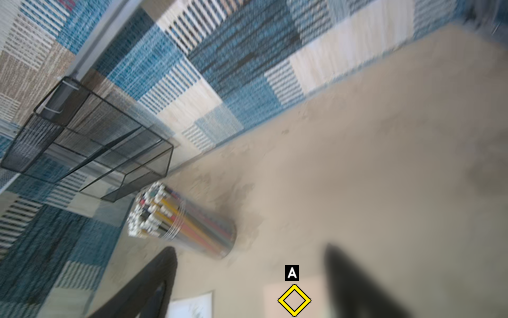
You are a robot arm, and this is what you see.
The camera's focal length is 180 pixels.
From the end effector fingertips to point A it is 9.4 inches.
